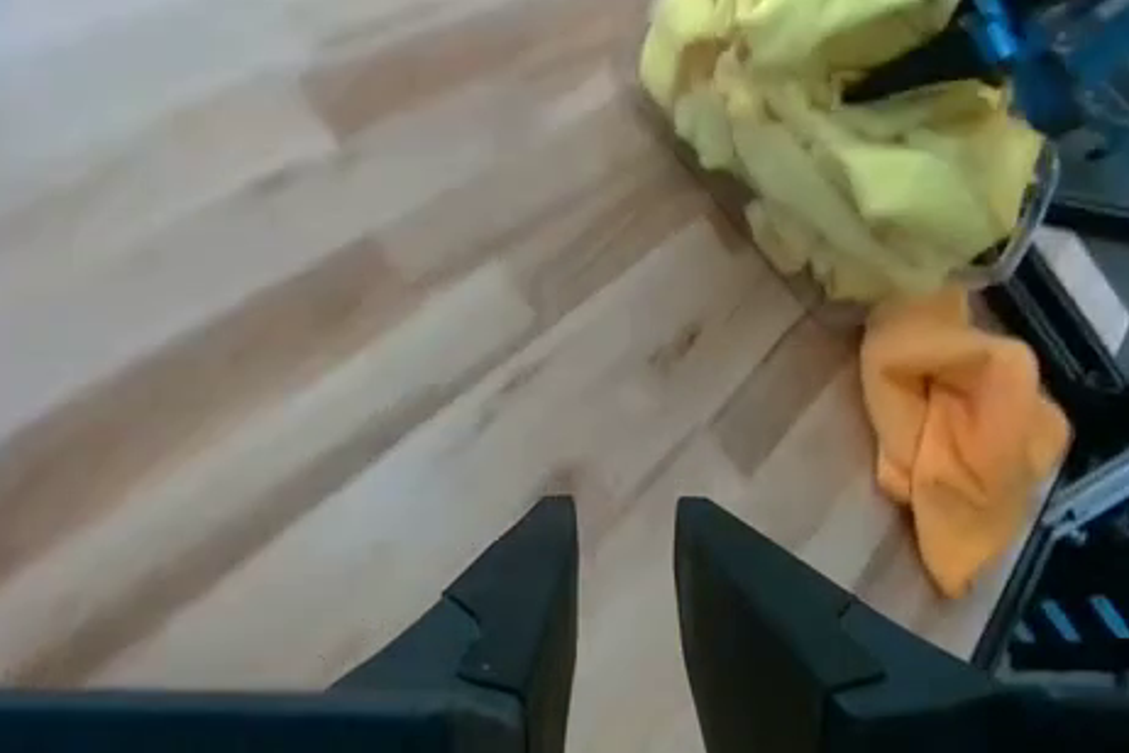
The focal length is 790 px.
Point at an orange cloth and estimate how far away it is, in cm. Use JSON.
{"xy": [966, 421], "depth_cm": 47.4}
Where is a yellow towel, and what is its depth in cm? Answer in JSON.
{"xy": [890, 177], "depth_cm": 41.4}
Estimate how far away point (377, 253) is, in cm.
37.0
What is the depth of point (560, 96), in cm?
45.5
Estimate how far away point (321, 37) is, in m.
0.388
